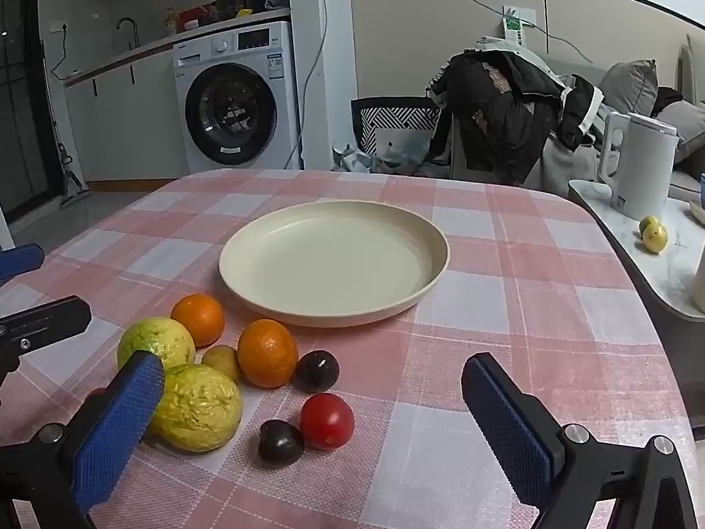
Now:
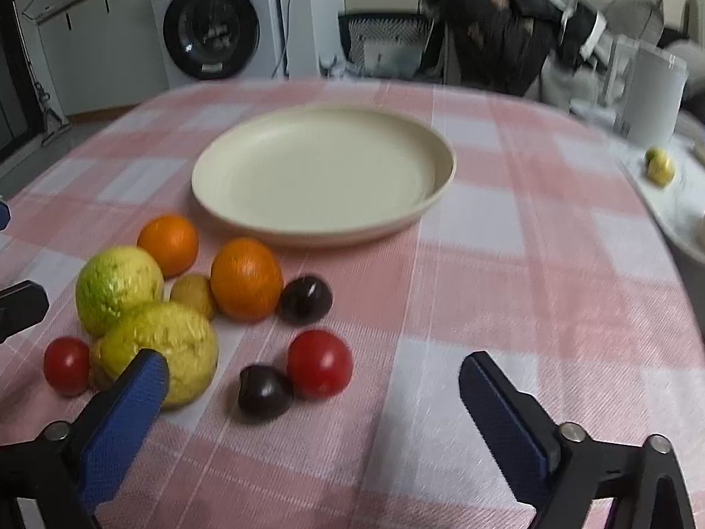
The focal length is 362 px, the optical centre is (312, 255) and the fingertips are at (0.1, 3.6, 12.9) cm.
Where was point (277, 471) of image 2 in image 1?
[287, 507]
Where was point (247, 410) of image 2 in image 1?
[264, 457]
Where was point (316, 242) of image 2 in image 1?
[327, 324]
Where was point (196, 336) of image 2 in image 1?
[226, 394]
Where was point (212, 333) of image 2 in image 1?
[239, 393]
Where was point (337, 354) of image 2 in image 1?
[342, 413]
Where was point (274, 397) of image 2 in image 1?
[288, 447]
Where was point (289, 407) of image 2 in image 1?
[300, 456]
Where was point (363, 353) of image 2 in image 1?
[363, 414]
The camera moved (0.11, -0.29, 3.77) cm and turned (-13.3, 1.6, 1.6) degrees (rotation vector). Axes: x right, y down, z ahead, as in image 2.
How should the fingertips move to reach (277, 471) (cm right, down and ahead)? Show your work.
Same point in image 1: (287, 507)
Lens distortion: too large to triangulate
Estimated depth ≈ 12.8 cm
Right of the camera ≈ -1.5 cm
Down from the camera ≈ 8.8 cm
From the fingertips = (right, down, depth) - fingertips = (-1.5, 8.8, 12.8) - (0.1, 3.6, 12.9) = (-1.6, 5.2, -0.1) cm
Between the fingers? no
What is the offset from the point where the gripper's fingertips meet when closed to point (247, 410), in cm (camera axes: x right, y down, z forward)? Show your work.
Same point in image 1: (264, 457)
Lens distortion: too large to triangulate
Estimated depth ≈ 13.8 cm
Right of the camera ≈ -2.7 cm
Down from the camera ≈ 6.4 cm
From the fingertips = (right, down, depth) - fingertips = (-2.7, 6.4, 13.8) - (0.1, 3.6, 12.9) = (-2.8, 2.8, 0.9) cm
Between the fingers? no
